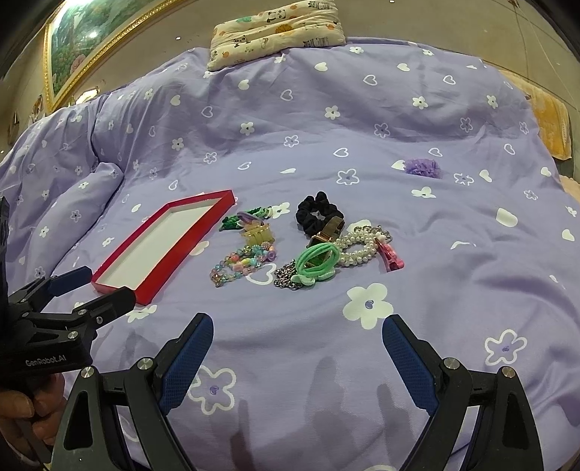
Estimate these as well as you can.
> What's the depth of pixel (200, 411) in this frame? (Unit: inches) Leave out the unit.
5.0
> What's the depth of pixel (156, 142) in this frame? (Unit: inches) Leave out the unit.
25.7
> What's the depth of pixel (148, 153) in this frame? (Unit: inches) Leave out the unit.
26.6
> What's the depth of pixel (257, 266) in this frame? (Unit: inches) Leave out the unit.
10.8
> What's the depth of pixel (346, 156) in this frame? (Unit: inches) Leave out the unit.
19.9
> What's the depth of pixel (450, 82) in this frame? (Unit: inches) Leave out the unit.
16.6
